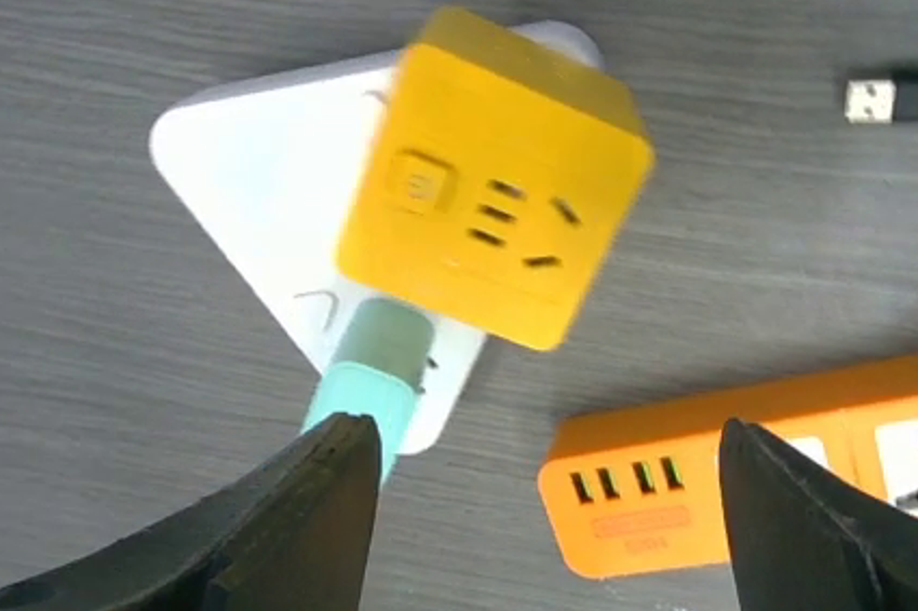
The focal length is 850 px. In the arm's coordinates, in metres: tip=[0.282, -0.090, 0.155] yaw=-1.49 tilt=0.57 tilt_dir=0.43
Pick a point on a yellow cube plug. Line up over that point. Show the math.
Yellow cube plug: pixel (495, 206)
Going straight down, the gripper lands at: (644, 242)
Gap right in the picture ≈ -0.023 m
Gap up in the picture ≈ 0.030 m
Picture right, in the arm's axes = (cos(yaw), sin(yaw)) = (cos(-1.49), sin(-1.49)) = (0.081, -0.997)
Picture up, in the arm's axes = (-sin(yaw), cos(yaw)) = (0.997, 0.081)
Move = gap right × picture right + gap up × picture up = -0.023 × (0.081, -0.997) + 0.030 × (0.997, 0.081) = (0.028, 0.025) m
New position = tip + move = (0.282, -0.090) + (0.028, 0.025) = (0.310, -0.065) m
Length of the move = √(0.028² + 0.025²) = 0.038 m
Lined up to begin with (within 0.02 m)? 0.038 ≥ 0.02, so no
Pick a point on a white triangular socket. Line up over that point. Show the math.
White triangular socket: pixel (251, 175)
Going straight down, the gripper lands at: (644, 242)
Gap right in the picture ≈ -0.112 m
Gap up in the picture ≈ 0.026 m
Picture right, in the arm's axes = (cos(yaw), sin(yaw)) = (cos(-1.49), sin(-1.49)) = (0.081, -0.997)
Picture up, in the arm's axes = (-sin(yaw), cos(yaw)) = (0.997, 0.081)
Move = gap right × picture right + gap up × picture up = -0.112 × (0.081, -0.997) + 0.026 × (0.997, 0.081) = (0.017, 0.114) m
New position = tip + move = (0.282, -0.090) + (0.017, 0.114) = (0.299, 0.024) m
Length of the move = √(0.017² + 0.114²) = 0.115 m
Lined up to begin with (within 0.02 m)? 0.115 ≥ 0.02, so no
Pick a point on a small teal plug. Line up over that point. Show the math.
Small teal plug: pixel (372, 387)
Going straight down, the gripper lands at: (644, 242)
Gap right in the picture ≈ -0.064 m
Gap up in the picture ≈ -0.026 m
Picture right, in the arm's axes = (cos(yaw), sin(yaw)) = (cos(-1.49), sin(-1.49)) = (0.081, -0.997)
Picture up, in the arm's axes = (-sin(yaw), cos(yaw)) = (0.997, 0.081)
Move = gap right × picture right + gap up × picture up = -0.064 × (0.081, -0.997) + (-0.026) × (0.997, 0.081) = (-0.031, 0.062) m
New position = tip + move = (0.282, -0.090) + (-0.031, 0.062) = (0.251, -0.028) m
Length of the move = √((-0.031)² + 0.062²) = 0.069 m
Lined up to begin with (within 0.02 m)? 0.069 ≥ 0.02, so no
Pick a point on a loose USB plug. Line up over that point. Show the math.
Loose USB plug: pixel (899, 96)
Going straight down, the gripper lands at: (644, 242)
Gap right in the picture ≈ 0.073 m
Gap up in the picture ≈ 0.049 m
Picture right, in the arm's axes = (cos(yaw), sin(yaw)) = (cos(-1.49), sin(-1.49)) = (0.081, -0.997)
Picture up, in the arm's axes = (-sin(yaw), cos(yaw)) = (0.997, 0.081)
Move = gap right × picture right + gap up × picture up = 0.073 × (0.081, -0.997) + 0.049 × (0.997, 0.081) = (0.055, -0.069) m
New position = tip + move = (0.282, -0.090) + (0.055, -0.069) = (0.337, -0.159) m
Length of the move = √(0.055² + (-0.069)²) = 0.088 m
Lined up to begin with (within 0.02 m)? 0.088 ≥ 0.02, so no
